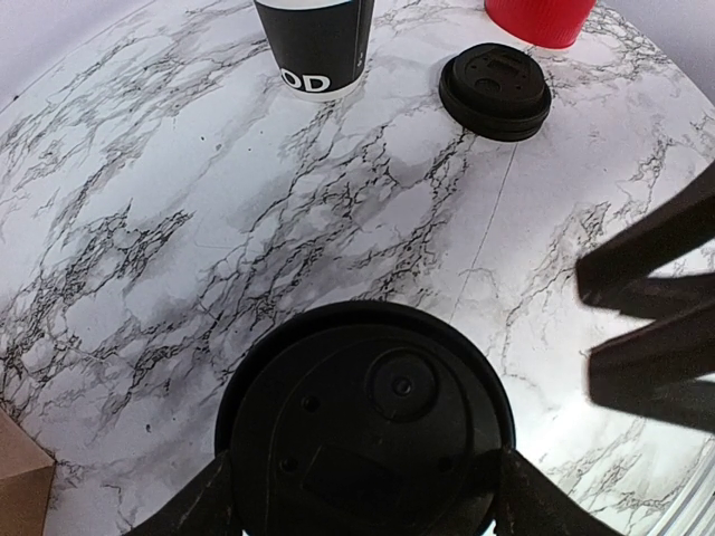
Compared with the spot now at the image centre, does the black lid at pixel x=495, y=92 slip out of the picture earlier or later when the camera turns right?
later
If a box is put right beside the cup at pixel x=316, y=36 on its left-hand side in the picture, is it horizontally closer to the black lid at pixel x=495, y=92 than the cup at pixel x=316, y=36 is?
no
